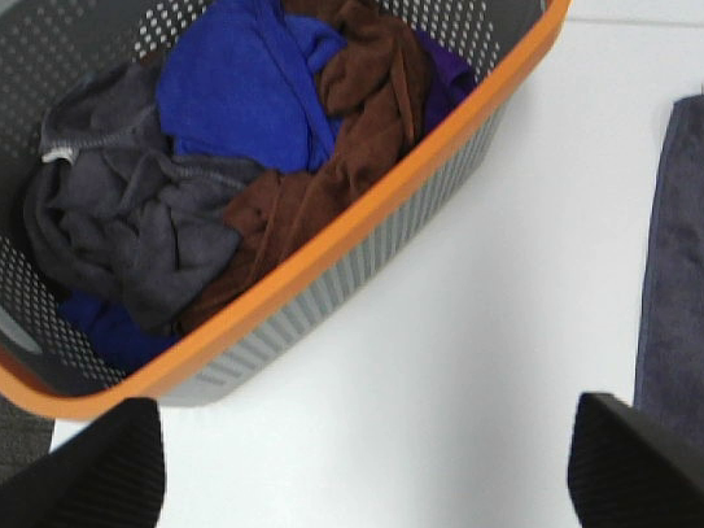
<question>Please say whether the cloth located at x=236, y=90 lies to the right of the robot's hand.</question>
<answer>Nope</answer>
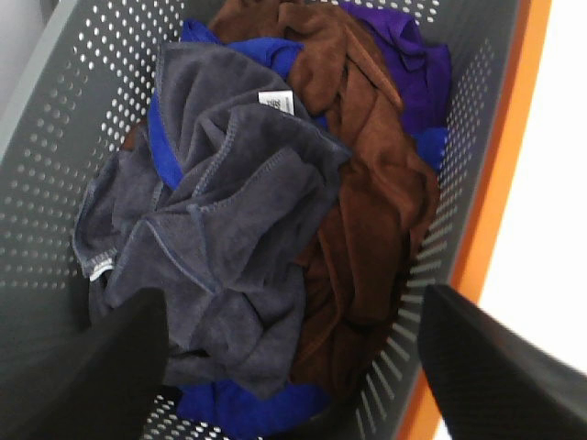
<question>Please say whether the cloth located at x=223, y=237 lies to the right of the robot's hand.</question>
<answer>Nope</answer>
